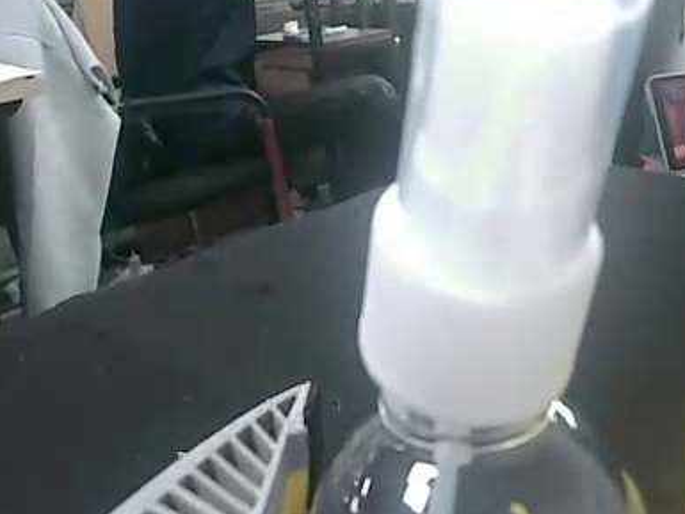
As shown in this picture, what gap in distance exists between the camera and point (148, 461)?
0.812 ft

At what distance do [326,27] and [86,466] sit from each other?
1.567 meters

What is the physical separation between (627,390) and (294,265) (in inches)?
6.25

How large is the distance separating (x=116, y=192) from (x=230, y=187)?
0.200 meters

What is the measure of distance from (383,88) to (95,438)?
4.319 ft

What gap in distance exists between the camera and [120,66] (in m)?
1.574

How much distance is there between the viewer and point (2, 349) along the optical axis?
329 millimetres

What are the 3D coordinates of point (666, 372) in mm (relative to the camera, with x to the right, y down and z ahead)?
(110, 39, 268)

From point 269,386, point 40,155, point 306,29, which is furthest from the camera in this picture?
point 306,29

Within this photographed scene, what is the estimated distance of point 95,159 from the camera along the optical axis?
1386mm

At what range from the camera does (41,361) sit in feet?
1.030

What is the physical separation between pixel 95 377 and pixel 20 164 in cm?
108.8

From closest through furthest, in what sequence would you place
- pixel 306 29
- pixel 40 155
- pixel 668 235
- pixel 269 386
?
pixel 269 386
pixel 668 235
pixel 40 155
pixel 306 29

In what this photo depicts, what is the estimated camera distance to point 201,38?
1528 millimetres

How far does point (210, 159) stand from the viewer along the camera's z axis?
5.029ft

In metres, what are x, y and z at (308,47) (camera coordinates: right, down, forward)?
(-0.069, -0.430, 1.660)

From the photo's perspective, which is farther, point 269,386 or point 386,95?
point 386,95

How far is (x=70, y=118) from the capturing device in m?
1.339

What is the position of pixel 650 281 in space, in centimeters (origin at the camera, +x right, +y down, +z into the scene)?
(12.9, 1.0, 33.0)

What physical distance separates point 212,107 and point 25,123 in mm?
321

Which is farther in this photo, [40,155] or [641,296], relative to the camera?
[40,155]

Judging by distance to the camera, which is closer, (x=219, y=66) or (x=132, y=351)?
(x=132, y=351)

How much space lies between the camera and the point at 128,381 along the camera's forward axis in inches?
11.47
